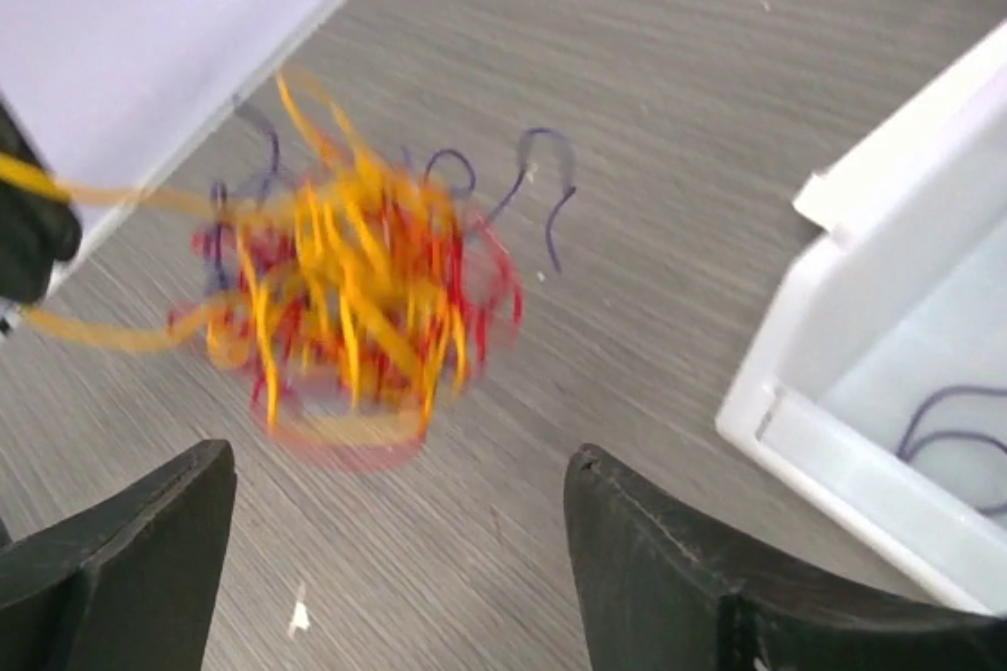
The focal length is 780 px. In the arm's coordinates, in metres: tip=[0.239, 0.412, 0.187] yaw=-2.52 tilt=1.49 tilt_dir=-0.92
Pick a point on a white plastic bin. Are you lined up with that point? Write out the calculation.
White plastic bin: at (954, 286)
Going straight down, the gripper lands at: (585, 665)
Error right in the image ≈ 0.157 m
Error up in the image ≈ 0.118 m
Image right, in the arm's axes = (cos(yaw), sin(yaw)) = (cos(-2.52), sin(-2.52)) = (-0.813, -0.582)
Image up, in the arm's axes = (-sin(yaw), cos(yaw)) = (0.582, -0.813)
Move = error right · image right + error up · image up = 0.157 · (-0.813, -0.582) + 0.118 · (0.582, -0.813) = (-0.059, -0.187) m
Target = tip + move = (0.239, 0.412) + (-0.059, -0.187) = (0.180, 0.225) m
Distance to move = √((-0.059)² + (-0.187)²) = 0.196 m
Lined up (within 0.02 m)? 0.196 ≥ 0.02, so no
